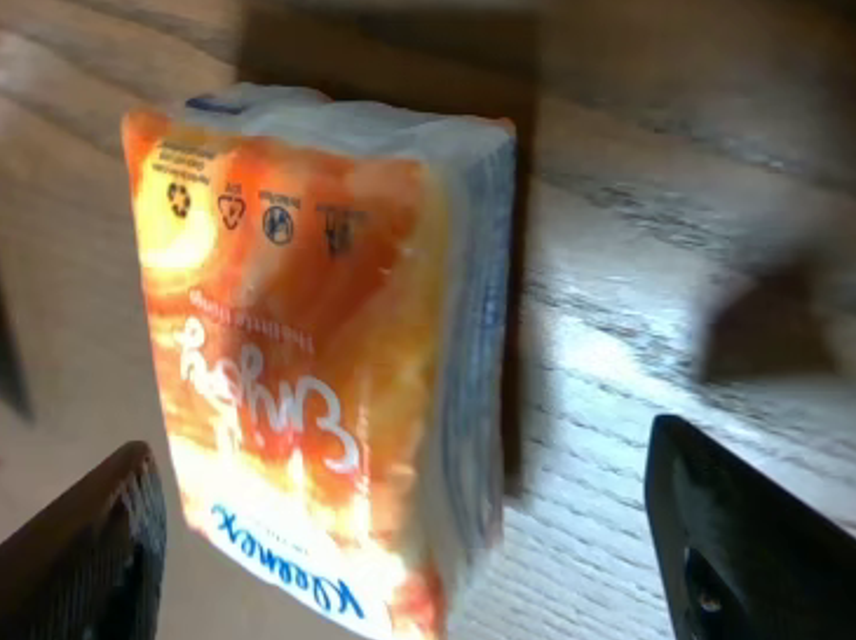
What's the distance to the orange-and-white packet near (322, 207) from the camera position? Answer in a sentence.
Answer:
I'd estimate 9.0 centimetres.
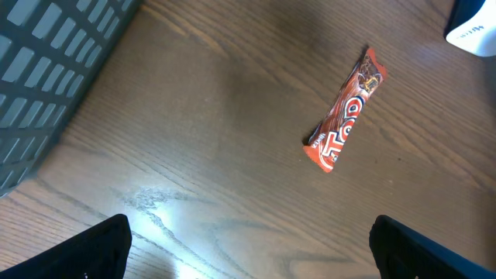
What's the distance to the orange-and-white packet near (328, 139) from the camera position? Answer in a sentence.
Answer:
I'd estimate 33.0 centimetres.
